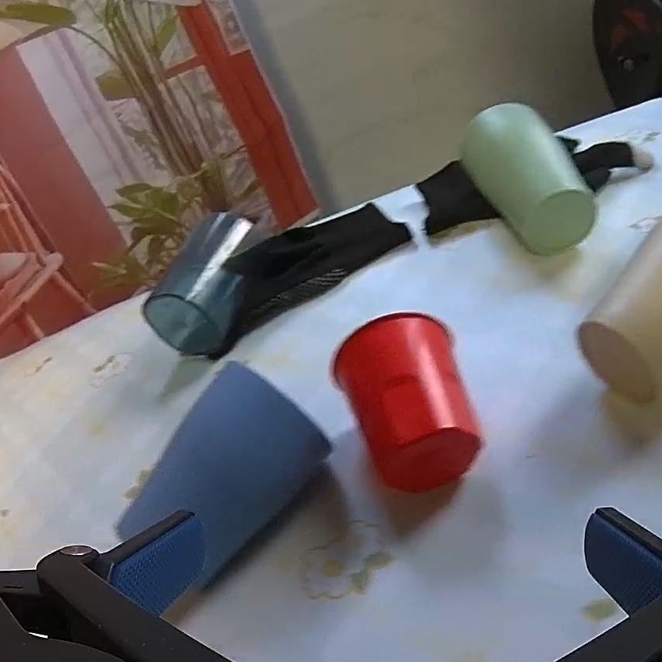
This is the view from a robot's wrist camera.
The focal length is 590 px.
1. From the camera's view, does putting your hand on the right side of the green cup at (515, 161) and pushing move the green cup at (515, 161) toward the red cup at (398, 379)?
yes
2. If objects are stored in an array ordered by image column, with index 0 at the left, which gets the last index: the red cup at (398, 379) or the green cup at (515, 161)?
the green cup
